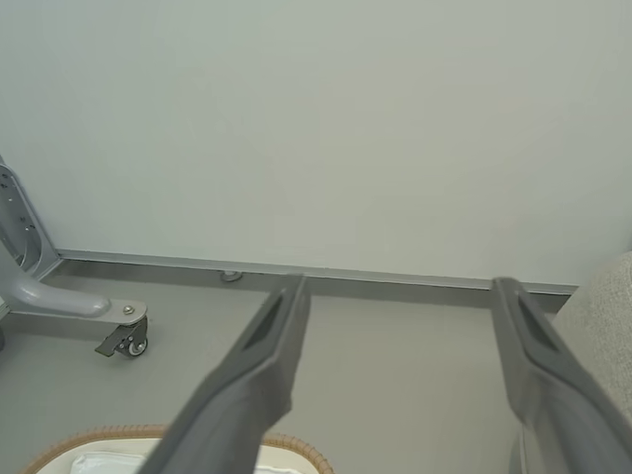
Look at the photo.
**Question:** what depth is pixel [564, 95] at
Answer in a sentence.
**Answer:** The distance between the lens and pixel [564, 95] is 50.0cm.

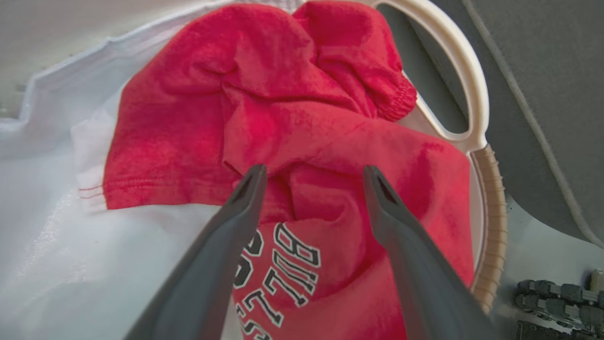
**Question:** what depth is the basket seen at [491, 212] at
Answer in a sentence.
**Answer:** The distance between the lens and the basket seen at [491, 212] is 14.2cm.

